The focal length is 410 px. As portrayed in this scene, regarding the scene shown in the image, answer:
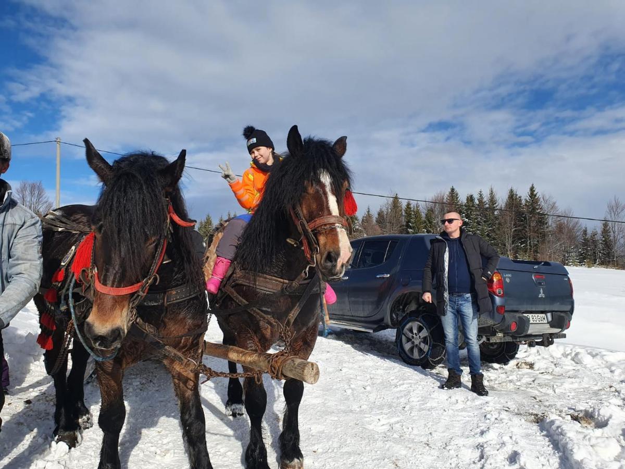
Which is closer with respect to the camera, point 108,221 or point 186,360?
point 108,221

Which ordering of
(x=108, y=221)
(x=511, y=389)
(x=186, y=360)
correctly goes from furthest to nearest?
(x=511, y=389) > (x=186, y=360) > (x=108, y=221)

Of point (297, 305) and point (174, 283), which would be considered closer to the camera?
point (174, 283)

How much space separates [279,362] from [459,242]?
4.01m

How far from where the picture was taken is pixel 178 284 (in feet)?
9.02

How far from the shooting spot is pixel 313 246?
2.79m

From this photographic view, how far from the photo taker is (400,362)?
660 centimetres

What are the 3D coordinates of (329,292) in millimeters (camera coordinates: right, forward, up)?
(170, 4008, -562)

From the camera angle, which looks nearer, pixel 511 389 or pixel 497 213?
pixel 511 389

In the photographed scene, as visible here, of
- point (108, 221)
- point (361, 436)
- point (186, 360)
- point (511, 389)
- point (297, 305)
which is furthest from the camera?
point (511, 389)

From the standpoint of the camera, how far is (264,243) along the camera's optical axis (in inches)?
128

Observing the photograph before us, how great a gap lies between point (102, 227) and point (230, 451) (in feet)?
7.84

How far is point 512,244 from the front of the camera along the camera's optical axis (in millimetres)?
45656

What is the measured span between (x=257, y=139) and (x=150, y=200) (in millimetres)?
1916

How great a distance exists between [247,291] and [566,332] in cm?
943

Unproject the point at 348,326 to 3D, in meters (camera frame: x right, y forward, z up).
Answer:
(0.69, 7.96, -1.79)

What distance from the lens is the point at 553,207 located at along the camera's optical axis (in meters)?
48.8

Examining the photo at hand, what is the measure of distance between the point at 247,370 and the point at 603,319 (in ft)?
35.7

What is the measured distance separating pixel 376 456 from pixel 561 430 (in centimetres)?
168

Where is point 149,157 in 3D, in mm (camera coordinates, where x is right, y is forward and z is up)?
(-1048, 2635, 493)

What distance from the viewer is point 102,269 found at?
2184 millimetres

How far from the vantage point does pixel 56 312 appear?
11.9 ft

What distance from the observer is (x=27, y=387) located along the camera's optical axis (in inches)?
183
